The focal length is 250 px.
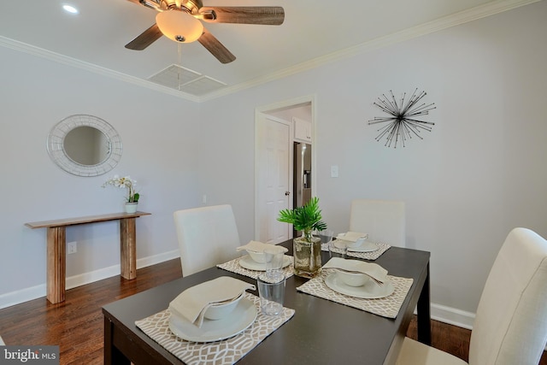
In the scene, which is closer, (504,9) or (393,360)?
(393,360)

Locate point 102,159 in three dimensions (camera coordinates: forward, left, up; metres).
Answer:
(2.92, 2.03, 0.27)

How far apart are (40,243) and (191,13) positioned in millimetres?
2681

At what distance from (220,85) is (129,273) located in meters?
2.62

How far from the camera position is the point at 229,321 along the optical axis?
2.48 feet

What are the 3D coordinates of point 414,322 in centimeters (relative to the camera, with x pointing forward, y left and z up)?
(198, -113, -112)

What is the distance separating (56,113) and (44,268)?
63.6 inches

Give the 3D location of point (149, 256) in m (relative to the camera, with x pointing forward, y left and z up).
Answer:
(3.36, 1.69, -1.01)

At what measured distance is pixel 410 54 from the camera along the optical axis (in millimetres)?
2189

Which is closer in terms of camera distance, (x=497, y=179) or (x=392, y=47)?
(x=497, y=179)

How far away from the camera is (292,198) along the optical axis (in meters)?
4.25

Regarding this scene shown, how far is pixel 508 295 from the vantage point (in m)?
0.70

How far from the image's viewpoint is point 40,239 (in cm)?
252

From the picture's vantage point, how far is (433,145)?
208 centimetres

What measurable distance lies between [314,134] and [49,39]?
268 cm

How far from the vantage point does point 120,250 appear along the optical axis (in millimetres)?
3057

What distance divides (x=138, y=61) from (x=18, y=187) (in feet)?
5.64

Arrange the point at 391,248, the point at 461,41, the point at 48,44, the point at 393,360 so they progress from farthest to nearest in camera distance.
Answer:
the point at 48,44
the point at 461,41
the point at 391,248
the point at 393,360

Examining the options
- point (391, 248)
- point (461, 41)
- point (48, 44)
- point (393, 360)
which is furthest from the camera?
point (48, 44)

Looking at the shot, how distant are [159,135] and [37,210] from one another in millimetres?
1563

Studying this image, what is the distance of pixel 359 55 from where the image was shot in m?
2.44

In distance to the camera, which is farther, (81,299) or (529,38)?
(81,299)

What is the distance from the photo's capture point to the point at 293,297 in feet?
3.10
